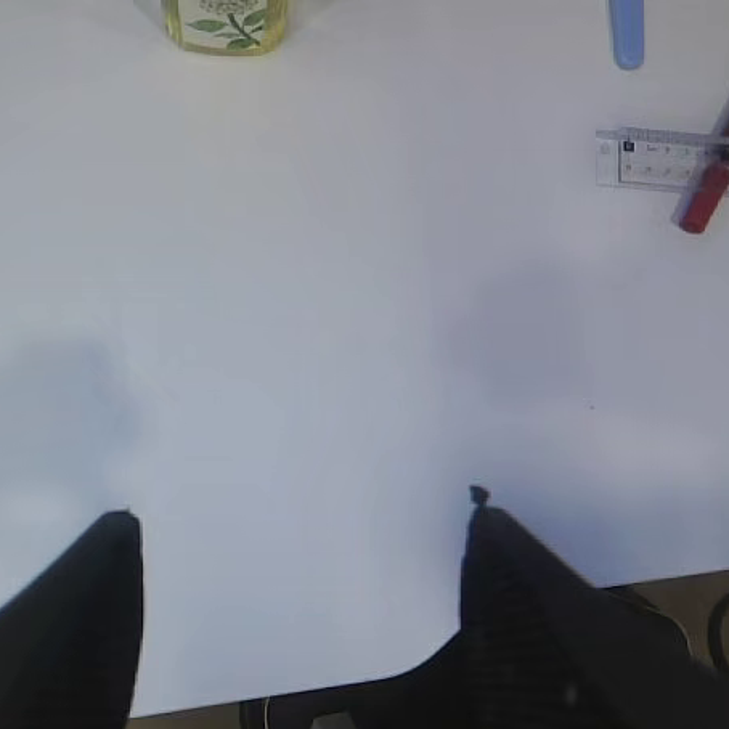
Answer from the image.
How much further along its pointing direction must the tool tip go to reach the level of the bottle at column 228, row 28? about 299 millimetres
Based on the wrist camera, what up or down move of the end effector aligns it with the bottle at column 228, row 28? up: 84 millimetres
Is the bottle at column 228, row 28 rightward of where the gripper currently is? nope
